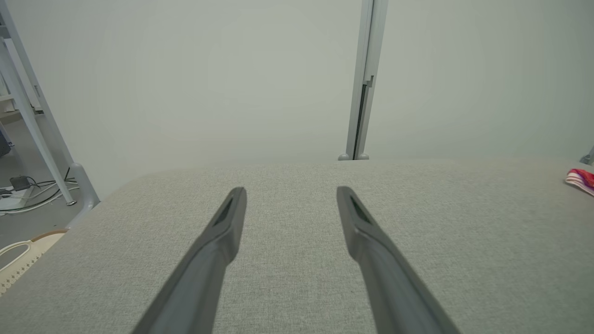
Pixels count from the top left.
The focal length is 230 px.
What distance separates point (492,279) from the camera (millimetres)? 232 mm.
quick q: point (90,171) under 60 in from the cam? Yes.
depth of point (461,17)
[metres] 0.649 m.
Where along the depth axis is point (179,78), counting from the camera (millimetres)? 689 mm.
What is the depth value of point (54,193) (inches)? 39.8 in.
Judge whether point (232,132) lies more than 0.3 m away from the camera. Yes.
